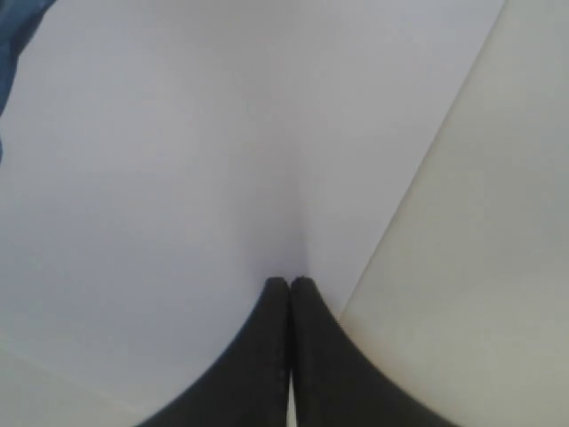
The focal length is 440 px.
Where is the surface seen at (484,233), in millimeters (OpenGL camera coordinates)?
(59, -11, -129)

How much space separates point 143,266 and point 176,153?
34 millimetres

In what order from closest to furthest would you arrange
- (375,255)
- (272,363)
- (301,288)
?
1. (272,363)
2. (301,288)
3. (375,255)

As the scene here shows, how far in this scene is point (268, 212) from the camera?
5.01 inches

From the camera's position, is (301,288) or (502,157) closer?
(301,288)

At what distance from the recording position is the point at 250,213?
0.417 ft

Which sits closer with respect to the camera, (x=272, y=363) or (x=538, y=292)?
(x=272, y=363)

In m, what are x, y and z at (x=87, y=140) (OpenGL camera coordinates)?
(-0.056, 0.016, -0.127)

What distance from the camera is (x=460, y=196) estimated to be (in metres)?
0.129

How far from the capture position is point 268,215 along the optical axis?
0.127 m

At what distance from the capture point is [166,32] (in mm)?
127

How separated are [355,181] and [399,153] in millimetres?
15

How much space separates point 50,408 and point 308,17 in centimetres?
13.6

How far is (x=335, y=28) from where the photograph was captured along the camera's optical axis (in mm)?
128

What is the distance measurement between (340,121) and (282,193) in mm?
27

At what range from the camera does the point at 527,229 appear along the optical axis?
129 mm

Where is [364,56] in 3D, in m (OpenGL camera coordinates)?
(0.023, 0.040, -0.128)

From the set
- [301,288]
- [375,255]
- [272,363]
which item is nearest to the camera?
[272,363]

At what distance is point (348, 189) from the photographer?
128 mm

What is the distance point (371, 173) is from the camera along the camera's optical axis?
12.8 centimetres

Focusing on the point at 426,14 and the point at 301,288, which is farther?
the point at 426,14

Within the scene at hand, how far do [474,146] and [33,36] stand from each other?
13.1cm

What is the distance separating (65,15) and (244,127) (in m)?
0.060
